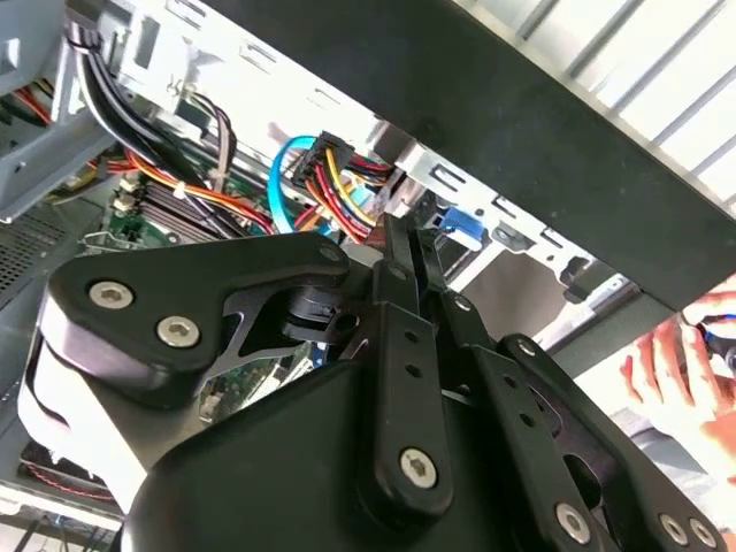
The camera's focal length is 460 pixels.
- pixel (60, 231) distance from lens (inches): 13.3
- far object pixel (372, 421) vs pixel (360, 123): pixel (360, 123)
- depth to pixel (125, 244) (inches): 14.4
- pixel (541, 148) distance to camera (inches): 5.4
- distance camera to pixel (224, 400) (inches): 18.5
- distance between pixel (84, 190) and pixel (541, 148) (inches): 12.8
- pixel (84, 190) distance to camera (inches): 13.1
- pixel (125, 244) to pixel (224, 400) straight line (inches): 7.6
